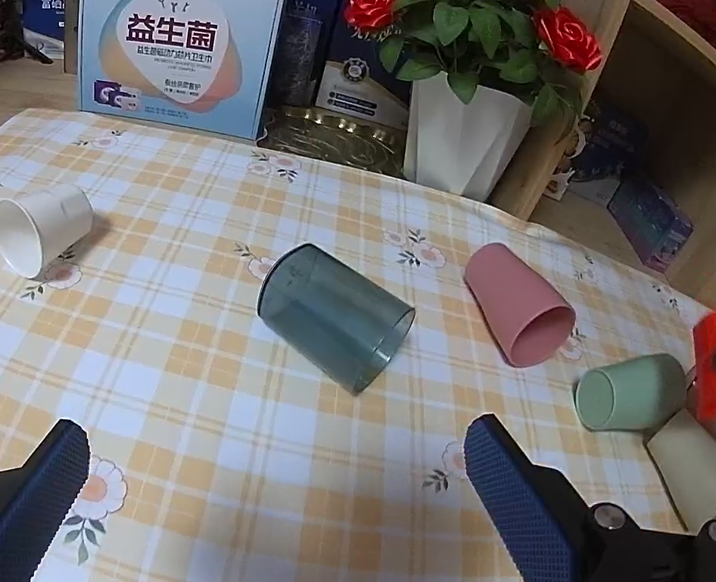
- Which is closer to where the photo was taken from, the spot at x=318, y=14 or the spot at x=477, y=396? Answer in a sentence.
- The nearer to the camera, of the spot at x=318, y=14 and the spot at x=477, y=396, is the spot at x=477, y=396.
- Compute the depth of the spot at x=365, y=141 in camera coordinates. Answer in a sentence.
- Looking through the camera, the spot at x=365, y=141 is about 27.7 inches away.
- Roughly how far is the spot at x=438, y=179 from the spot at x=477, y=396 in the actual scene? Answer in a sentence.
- Measured in 3D, the distance from the spot at x=438, y=179 to the spot at x=477, y=396 is 12.3 inches.
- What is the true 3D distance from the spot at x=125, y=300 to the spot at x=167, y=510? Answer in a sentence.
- The actual distance between the spot at x=125, y=300 and the spot at x=167, y=510 is close to 6.4 inches.
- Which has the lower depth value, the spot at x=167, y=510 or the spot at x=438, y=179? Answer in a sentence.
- Of the spot at x=167, y=510 and the spot at x=438, y=179, the lower depth value goes to the spot at x=167, y=510.
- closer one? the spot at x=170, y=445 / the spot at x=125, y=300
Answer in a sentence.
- Between the spot at x=170, y=445 and the spot at x=125, y=300, the one closer to the camera is the spot at x=170, y=445.
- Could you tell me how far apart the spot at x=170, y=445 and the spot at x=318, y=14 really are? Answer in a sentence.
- A string stretched from the spot at x=170, y=445 to the spot at x=318, y=14 would measure 25.6 inches.
